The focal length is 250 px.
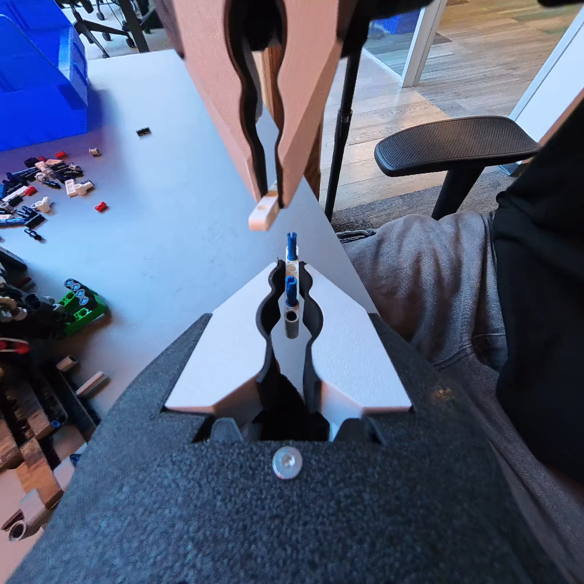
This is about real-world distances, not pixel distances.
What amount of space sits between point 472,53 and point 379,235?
312.6cm

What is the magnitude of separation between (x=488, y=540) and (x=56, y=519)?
7.6 centimetres

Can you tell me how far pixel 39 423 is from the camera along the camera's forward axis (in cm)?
12.9

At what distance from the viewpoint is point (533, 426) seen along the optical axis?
0.774 feet

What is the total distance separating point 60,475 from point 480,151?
1.705ft

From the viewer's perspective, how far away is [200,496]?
0.045 m

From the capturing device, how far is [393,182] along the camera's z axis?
1.351 m

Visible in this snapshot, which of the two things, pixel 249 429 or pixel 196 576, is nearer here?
pixel 196 576

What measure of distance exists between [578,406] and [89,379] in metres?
0.379

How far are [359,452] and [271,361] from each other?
0.114 feet

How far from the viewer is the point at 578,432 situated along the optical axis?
8.17 inches

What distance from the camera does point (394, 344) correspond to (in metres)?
0.083

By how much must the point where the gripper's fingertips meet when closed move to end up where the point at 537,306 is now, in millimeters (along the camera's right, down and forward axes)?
(248, 29, 95)

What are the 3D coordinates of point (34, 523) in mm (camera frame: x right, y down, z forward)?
(-116, 104, 110)

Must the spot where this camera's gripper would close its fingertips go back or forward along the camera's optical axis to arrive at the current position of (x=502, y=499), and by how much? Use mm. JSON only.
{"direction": "back", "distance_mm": 105}

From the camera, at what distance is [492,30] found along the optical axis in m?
2.433

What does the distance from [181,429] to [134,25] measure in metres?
3.034

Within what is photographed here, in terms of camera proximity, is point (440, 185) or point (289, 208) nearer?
point (289, 208)

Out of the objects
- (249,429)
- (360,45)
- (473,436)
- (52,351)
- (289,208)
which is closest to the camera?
(473,436)

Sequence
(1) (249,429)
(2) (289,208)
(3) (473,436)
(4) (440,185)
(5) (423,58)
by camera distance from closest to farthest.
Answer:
(3) (473,436)
(1) (249,429)
(2) (289,208)
(4) (440,185)
(5) (423,58)

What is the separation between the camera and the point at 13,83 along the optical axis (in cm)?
24.7

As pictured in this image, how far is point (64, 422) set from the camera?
0.470 ft

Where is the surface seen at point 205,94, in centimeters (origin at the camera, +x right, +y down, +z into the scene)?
(-3.7, -8.4, 10.5)

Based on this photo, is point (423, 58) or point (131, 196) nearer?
point (131, 196)

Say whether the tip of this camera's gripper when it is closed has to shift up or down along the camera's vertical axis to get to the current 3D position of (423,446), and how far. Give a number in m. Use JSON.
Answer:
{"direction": "down", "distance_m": 0.050}

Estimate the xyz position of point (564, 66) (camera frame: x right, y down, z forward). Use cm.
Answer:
(116.6, -96.7, 104.9)

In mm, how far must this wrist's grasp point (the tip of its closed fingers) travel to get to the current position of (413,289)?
245
